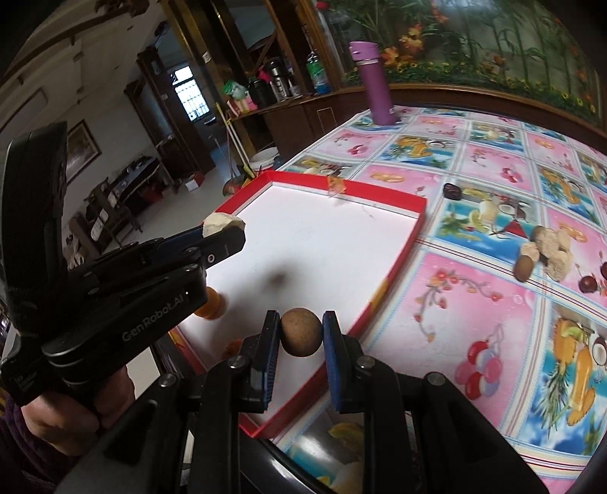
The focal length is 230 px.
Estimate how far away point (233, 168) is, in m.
2.378
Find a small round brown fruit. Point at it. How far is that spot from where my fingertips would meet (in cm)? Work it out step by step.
Where the fingertips would meet: at (302, 321), depth ~ 12.9 cm
Small round brown fruit: at (302, 328), depth ~ 10.9 cm
Ahead = object depth - fingertip depth = 10.9 - 12.9 = -2.0 cm
Right of the fingertips ~ 0.0 cm
Down from the fingertips ~ -0.2 cm
Distance = sqrt(ahead**2 + right**2 + down**2) = sqrt((-2.0)**2 + 0.0**2 + (-0.2)**2) = 2.0 cm
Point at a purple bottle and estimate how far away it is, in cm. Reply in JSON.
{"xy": [378, 102], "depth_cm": 43.8}
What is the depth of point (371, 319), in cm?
17.7
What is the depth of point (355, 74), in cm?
110.3
